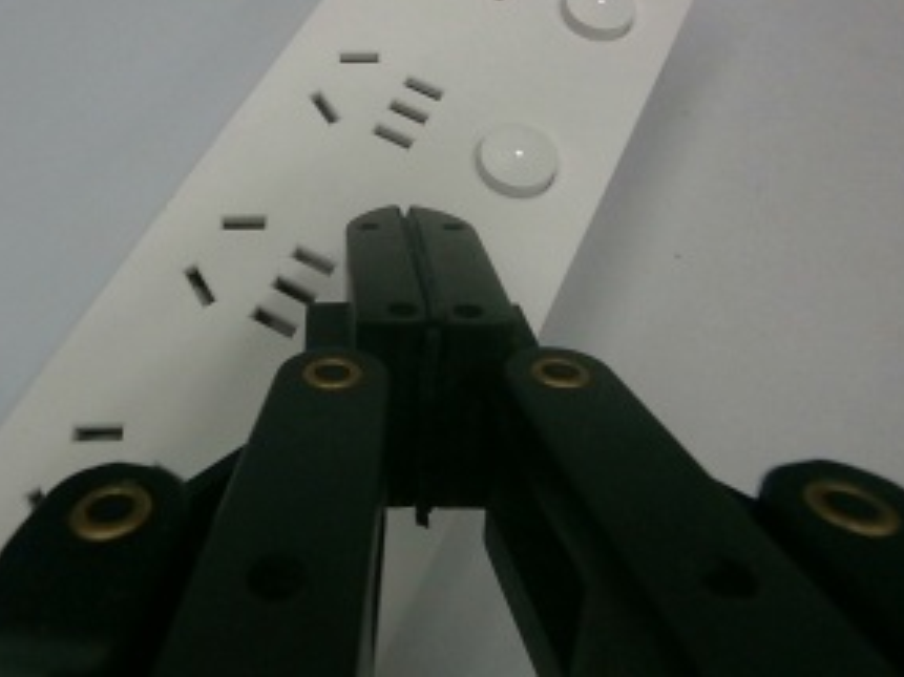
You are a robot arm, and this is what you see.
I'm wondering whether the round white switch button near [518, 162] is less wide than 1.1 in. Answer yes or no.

Yes.

